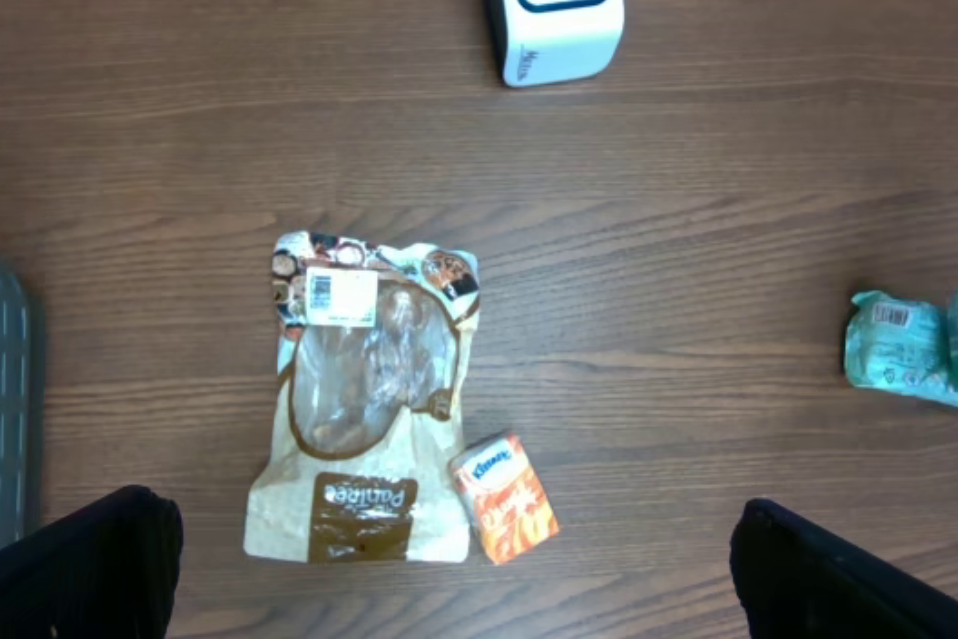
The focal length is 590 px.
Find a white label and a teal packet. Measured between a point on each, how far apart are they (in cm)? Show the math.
White label: at (340, 287), depth: about 41.0 cm
Teal packet: at (897, 329), depth: about 44.4 cm
Offset across the image: about 41.7 cm
Depth offset = 44.4 - 41.0 = 3.4 cm
Straight-line distance = sqrt(offset across the image^2 + depth offset^2) = sqrt(41.7^2 + 3.4^2) = 41.8 cm
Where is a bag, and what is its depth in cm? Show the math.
Pixel: (352, 501)
Edges: (354, 560), (385, 248)
Apparent size = sqrt((385 - 354)^2 + (560 - 248)^2) = 314 px
Real size: about 22.0 cm
Distance from the camera = focal length * real size / apparent size = 590 * 22.0 / 314 = 41.3 cm
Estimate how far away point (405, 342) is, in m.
0.42
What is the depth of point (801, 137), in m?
0.49
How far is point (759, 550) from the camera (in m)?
0.09
